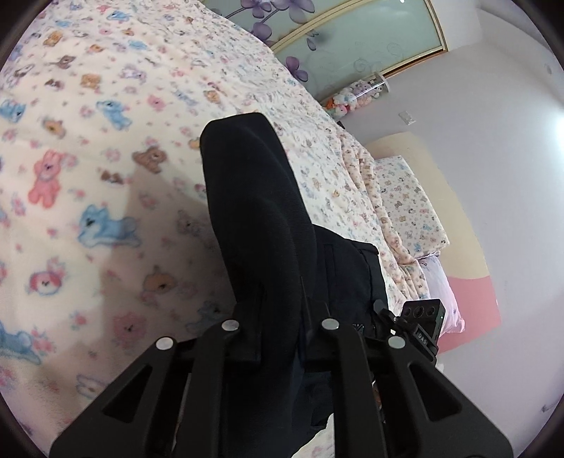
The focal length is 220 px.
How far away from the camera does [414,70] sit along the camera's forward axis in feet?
4.937

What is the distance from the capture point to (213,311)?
0.175 metres

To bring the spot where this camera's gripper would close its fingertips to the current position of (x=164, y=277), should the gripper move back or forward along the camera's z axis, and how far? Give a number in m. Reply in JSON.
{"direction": "forward", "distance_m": 0.023}

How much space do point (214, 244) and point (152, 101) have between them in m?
0.197

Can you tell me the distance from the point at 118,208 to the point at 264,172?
0.392 ft

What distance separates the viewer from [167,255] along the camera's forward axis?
0.162 meters

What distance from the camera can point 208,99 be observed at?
0.967 ft

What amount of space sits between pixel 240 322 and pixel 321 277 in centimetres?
15.3

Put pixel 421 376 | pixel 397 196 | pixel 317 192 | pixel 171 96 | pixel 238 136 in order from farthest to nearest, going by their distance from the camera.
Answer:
pixel 397 196, pixel 317 192, pixel 171 96, pixel 238 136, pixel 421 376

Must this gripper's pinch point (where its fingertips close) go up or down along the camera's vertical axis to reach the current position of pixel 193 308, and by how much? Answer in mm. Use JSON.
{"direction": "down", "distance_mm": 30}

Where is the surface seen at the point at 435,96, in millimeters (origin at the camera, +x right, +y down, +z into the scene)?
(1406, -1229, 1315)

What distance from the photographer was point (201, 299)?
171 millimetres

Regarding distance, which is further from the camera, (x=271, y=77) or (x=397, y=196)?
(x=397, y=196)

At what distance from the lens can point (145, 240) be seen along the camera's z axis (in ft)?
0.488

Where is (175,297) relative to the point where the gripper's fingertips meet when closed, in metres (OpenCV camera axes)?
(-0.086, 0.019, 0.024)

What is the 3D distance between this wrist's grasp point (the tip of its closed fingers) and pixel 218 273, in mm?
89

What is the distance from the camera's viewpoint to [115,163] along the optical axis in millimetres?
144

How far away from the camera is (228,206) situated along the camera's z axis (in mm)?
110

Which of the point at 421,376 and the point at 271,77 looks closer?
the point at 421,376

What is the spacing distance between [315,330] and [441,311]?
0.336 metres

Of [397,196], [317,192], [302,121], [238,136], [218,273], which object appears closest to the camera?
[238,136]

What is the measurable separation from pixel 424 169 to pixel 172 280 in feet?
5.169

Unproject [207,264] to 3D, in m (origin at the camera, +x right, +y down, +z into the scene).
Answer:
(-0.068, 0.031, 0.190)

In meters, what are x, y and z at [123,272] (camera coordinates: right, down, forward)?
(-0.116, 0.030, 0.125)

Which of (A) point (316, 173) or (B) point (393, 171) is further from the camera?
(B) point (393, 171)

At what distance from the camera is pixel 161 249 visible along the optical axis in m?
0.159
